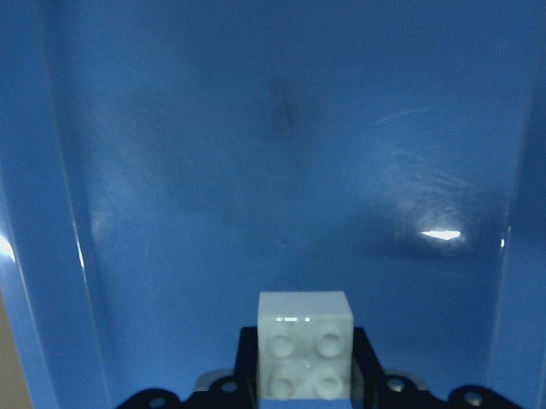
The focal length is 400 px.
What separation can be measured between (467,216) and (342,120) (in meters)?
0.075

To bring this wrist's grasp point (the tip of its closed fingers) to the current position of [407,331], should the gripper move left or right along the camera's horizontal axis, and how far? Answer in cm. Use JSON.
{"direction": "right", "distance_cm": 5.7}

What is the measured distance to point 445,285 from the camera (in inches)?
7.81

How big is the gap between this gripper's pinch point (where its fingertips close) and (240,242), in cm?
6.2

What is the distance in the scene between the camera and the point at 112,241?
202 millimetres

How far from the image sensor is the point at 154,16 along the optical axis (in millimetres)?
170

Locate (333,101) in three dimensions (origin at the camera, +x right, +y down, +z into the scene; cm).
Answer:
(2.6, -4.6, 17.5)

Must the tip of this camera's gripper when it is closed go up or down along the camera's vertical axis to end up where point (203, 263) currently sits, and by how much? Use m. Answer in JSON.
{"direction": "up", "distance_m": 0.028}

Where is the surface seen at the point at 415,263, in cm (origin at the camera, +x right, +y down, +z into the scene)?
(6.9, 2.8, 19.6)

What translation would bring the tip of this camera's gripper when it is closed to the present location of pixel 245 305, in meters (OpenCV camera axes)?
(-0.028, -0.005, 0.048)

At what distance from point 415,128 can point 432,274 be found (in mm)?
74

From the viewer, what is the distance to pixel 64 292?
202 millimetres

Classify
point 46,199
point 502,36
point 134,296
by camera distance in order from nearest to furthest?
1. point 502,36
2. point 46,199
3. point 134,296

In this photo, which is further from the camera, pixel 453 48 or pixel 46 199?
pixel 46 199

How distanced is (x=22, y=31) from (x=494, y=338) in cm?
27.0

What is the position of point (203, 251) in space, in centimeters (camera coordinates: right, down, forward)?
(-3.6, 2.3, 20.1)

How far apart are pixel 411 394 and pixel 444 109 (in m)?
0.120

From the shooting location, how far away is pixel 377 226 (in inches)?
7.50

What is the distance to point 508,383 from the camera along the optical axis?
20.3 centimetres

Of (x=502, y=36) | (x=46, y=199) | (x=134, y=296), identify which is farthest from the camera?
(x=134, y=296)

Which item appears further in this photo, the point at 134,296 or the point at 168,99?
the point at 134,296

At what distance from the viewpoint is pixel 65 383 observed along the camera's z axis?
207mm

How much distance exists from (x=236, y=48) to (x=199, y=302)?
128mm

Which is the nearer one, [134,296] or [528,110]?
[528,110]

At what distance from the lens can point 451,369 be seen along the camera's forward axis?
0.701 ft

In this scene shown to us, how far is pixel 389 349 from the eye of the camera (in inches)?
8.34

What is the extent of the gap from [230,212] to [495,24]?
14.1 centimetres
